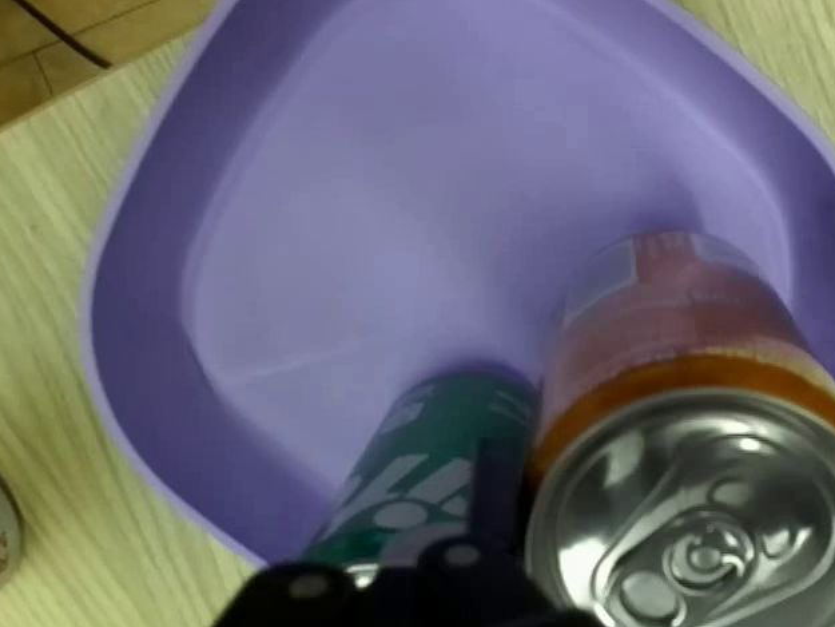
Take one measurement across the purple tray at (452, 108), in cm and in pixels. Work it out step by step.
Actual size ~ 18.5 cm
Edges: (86, 304), (779, 93)
Size in pixels = sqrt((779 - 86)**2 + (304 - 93)**2) = 724 px
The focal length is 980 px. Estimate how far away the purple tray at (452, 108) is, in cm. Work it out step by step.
Distance from the camera = focal length * actual size / size in pixels = 980 * 18.5 / 724 = 25.0 cm
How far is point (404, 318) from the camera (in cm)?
28.0
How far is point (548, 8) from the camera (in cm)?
25.0
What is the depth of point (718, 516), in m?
0.14
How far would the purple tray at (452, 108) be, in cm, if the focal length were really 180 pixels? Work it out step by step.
Distance from the camera = focal length * actual size / size in pixels = 180 * 18.5 / 724 = 4.6 cm
